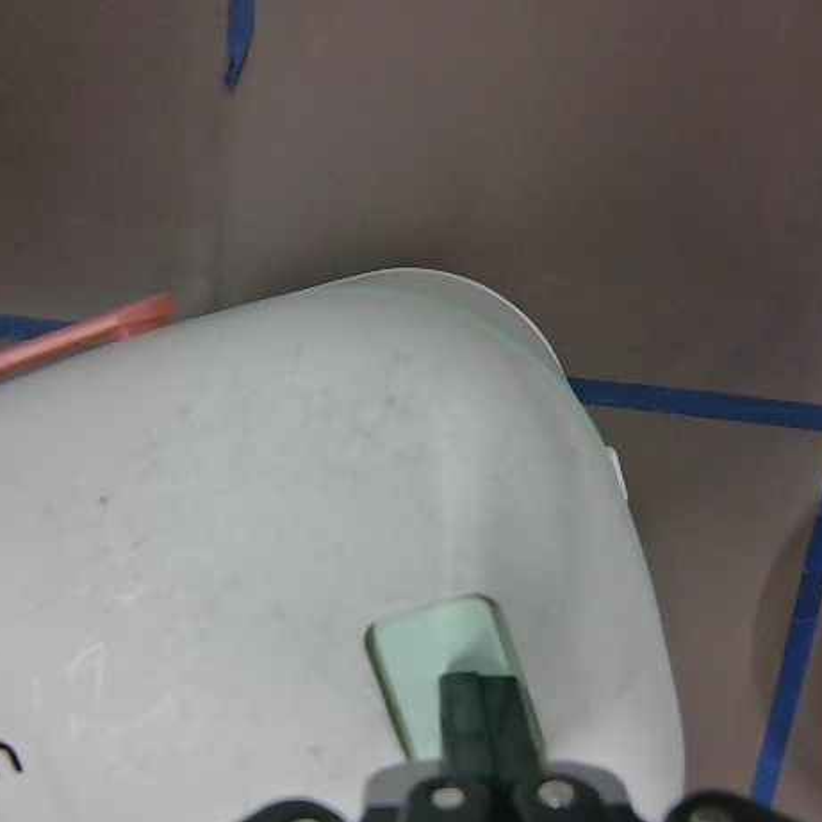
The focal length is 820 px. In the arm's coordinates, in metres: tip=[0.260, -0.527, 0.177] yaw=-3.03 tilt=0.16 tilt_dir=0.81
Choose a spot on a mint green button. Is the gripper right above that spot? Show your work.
Mint green button: at (423, 665)
Spot straight below the gripper: (502, 487)
Gap right in the picture ≈ -0.010 m
Gap up in the picture ≈ 0.015 m (measured parallel to the ground, though from here the point appears below the landing spot)
Picture right, in the arm's axes = (cos(yaw), sin(yaw)) = (cos(-3.03), sin(-3.03)) = (-0.994, -0.111)
Picture up, in the arm's axes = (-sin(yaw), cos(yaw)) = (0.111, -0.994)
Move = gap right * picture right + gap up * picture up = -0.010 * (-0.994, -0.111) + 0.015 * (0.111, -0.994) = (0.012, -0.014) m
Target = tip + move = (0.260, -0.527) + (0.012, -0.014) = (0.272, -0.541) m
Distance to move = sqrt(0.012^2 + (-0.014)^2) = 0.018 m
Lined up (within 0.02 m)? 0.018 < 0.02, so yes
